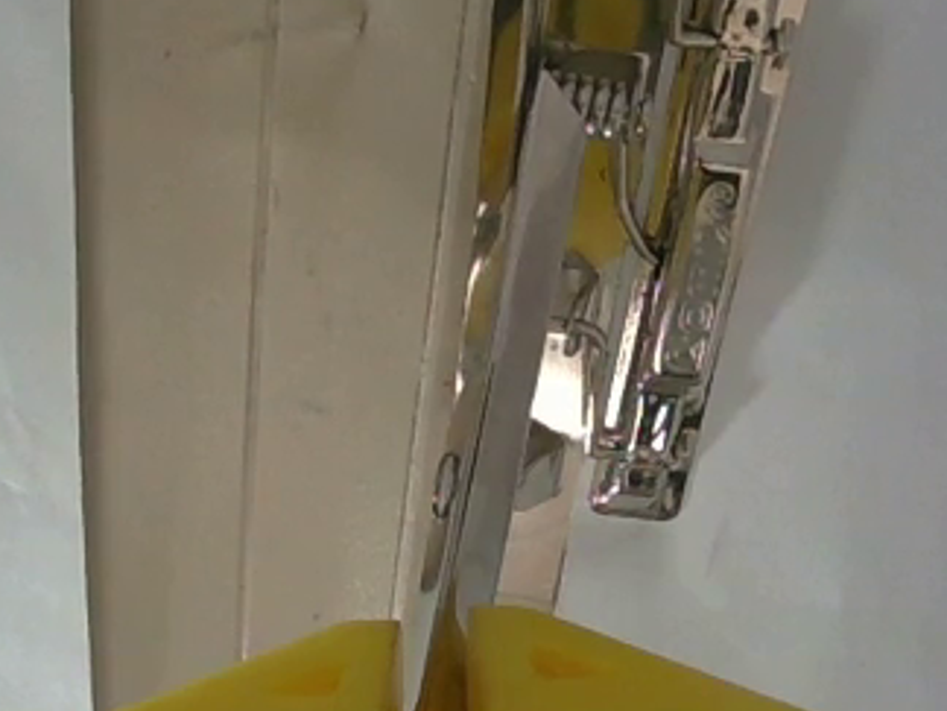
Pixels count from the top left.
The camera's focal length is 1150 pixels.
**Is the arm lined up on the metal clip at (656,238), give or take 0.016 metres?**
Nope

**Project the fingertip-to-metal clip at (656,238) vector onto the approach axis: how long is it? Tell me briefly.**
0.037 metres in the pointing direction.

